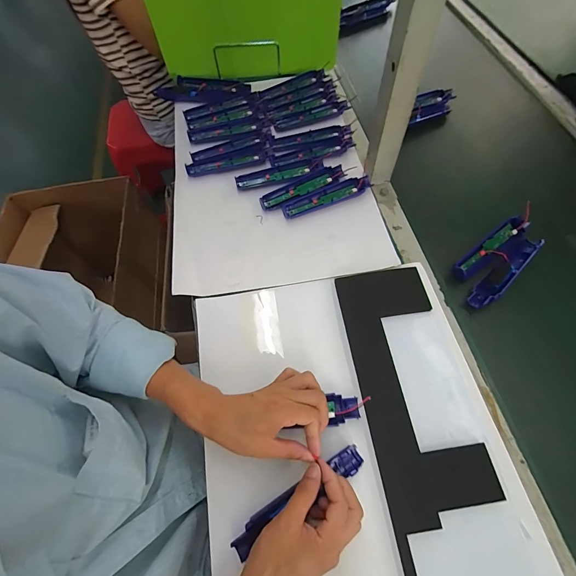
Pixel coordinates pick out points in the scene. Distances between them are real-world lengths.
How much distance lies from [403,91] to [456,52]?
0.60 m

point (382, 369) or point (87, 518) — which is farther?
point (382, 369)

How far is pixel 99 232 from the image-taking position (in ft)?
3.65

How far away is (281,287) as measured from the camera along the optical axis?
19.80 inches

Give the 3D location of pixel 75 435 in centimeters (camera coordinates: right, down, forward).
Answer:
(-19.1, 13.2, 28.2)

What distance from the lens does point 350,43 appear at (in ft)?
3.18

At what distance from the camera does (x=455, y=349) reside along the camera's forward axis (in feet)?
1.46

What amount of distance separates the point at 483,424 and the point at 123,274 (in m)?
0.85

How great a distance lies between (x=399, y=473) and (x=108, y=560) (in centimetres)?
30.5

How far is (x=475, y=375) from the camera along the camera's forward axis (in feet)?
1.43

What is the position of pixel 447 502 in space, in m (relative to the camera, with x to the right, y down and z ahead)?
(0.183, 0.247, 0.360)

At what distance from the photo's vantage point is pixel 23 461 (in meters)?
0.21

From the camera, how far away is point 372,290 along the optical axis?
0.49 m

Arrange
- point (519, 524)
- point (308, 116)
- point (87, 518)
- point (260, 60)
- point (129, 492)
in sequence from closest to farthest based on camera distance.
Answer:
point (87, 518) < point (129, 492) < point (519, 524) < point (308, 116) < point (260, 60)

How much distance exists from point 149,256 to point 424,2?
0.76m

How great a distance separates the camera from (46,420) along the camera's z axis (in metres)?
0.26

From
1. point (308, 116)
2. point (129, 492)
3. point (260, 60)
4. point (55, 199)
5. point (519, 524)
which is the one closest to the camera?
point (129, 492)

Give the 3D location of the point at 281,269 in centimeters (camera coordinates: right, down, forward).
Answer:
(-1.1, -3.0, 51.3)

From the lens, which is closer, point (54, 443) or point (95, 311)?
point (54, 443)

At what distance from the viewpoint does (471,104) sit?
799 mm

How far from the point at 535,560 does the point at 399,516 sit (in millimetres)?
147

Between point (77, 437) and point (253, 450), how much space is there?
16.6 centimetres

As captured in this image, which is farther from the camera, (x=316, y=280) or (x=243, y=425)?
(x=316, y=280)
